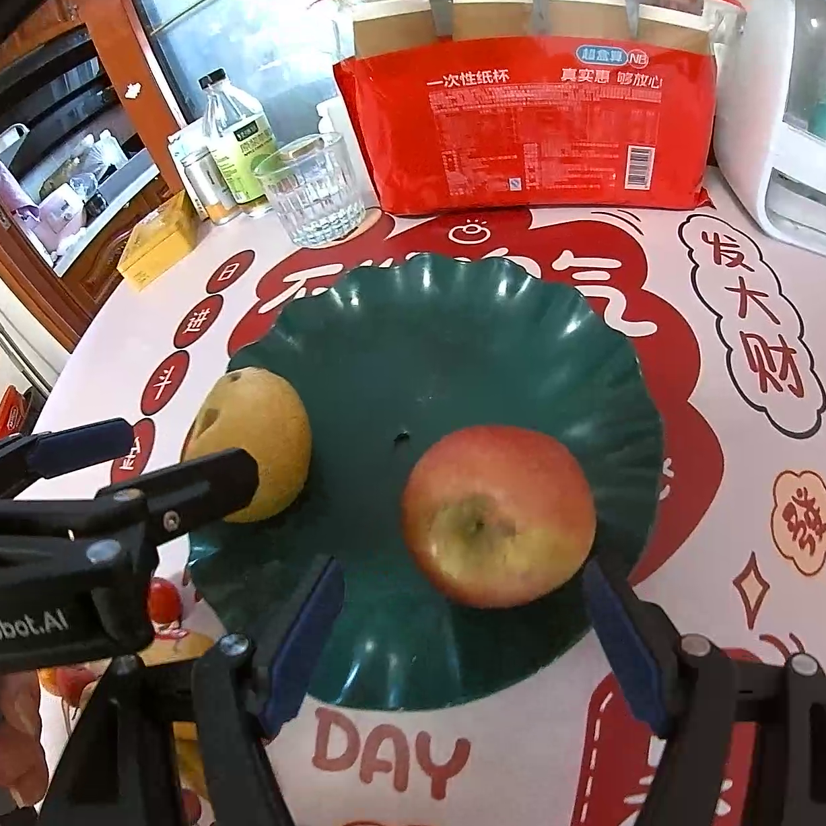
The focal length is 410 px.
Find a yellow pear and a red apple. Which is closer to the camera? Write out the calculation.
Yellow pear: pixel (260, 440), depth ≈ 15.7 cm
Red apple: pixel (499, 515), depth ≈ 12.2 cm
Compare the depths: 12.2 < 15.7
Closer to the camera: red apple
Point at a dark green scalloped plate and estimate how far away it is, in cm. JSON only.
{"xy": [462, 354], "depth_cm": 21.7}
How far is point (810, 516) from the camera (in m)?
0.15
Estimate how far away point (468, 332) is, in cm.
22.1
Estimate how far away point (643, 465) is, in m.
0.16
